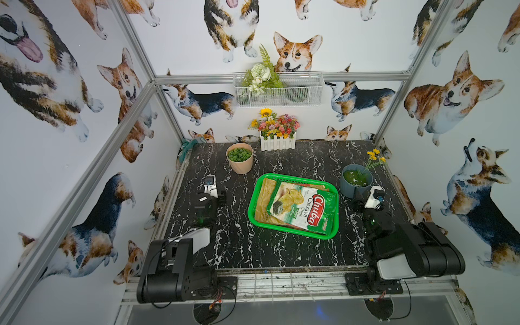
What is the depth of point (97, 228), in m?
0.63
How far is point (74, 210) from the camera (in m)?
0.53
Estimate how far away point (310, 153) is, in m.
1.20
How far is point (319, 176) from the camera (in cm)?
108.2
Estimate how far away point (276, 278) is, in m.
0.78
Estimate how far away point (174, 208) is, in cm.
96.9
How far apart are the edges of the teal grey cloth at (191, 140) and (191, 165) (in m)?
0.16
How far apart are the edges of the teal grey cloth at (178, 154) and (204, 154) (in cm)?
15.5
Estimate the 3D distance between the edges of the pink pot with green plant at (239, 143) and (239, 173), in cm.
16.3
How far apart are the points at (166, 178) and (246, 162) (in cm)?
44.0
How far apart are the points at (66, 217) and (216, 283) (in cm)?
46.8
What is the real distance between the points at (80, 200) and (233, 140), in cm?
80.8
